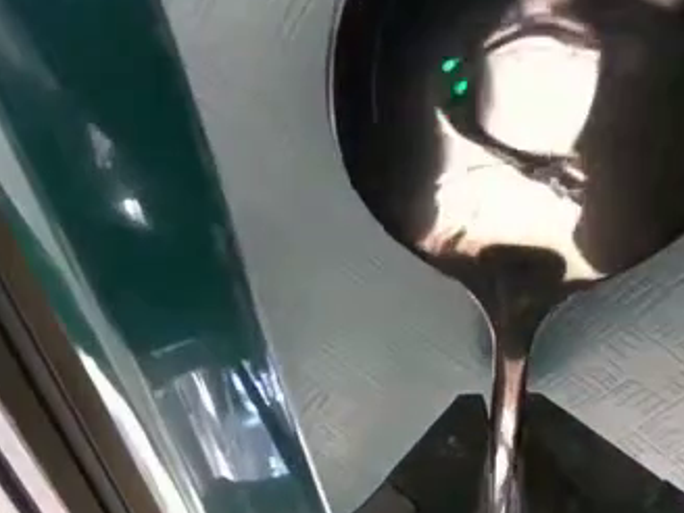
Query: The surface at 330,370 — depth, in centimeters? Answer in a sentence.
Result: The surface at 330,370 appears at a camera distance of 12.5 centimeters.
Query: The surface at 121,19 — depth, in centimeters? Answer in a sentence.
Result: The surface at 121,19 appears at a camera distance of 9.9 centimeters.
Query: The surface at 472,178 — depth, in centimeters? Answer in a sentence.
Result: The surface at 472,178 appears at a camera distance of 9.0 centimeters.
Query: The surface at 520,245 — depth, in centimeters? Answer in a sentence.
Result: The surface at 520,245 appears at a camera distance of 9.2 centimeters.
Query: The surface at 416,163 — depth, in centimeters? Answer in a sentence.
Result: The surface at 416,163 appears at a camera distance of 9.2 centimeters.
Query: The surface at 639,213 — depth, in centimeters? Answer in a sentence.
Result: The surface at 639,213 appears at a camera distance of 8.6 centimeters.
